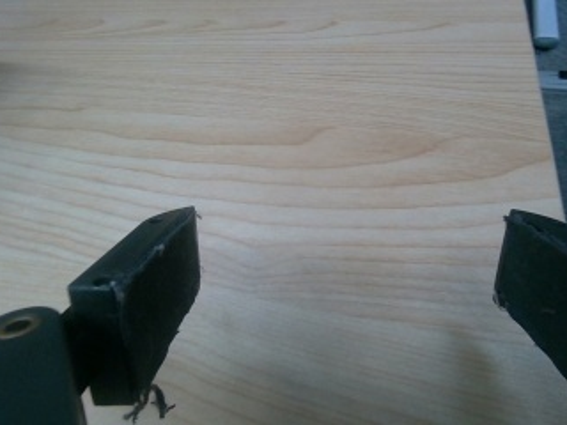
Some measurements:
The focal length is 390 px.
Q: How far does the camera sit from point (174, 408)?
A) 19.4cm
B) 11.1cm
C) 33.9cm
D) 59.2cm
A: B) 11.1cm
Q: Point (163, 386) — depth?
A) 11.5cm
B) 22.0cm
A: A) 11.5cm
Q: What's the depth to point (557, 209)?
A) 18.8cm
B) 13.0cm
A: B) 13.0cm
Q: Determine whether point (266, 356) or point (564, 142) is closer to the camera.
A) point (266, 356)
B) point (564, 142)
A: A) point (266, 356)
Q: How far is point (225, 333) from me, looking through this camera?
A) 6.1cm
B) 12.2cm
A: B) 12.2cm
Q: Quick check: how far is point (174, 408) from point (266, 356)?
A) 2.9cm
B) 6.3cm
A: A) 2.9cm
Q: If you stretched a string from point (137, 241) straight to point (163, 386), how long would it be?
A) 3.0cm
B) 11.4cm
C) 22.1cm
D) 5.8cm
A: D) 5.8cm
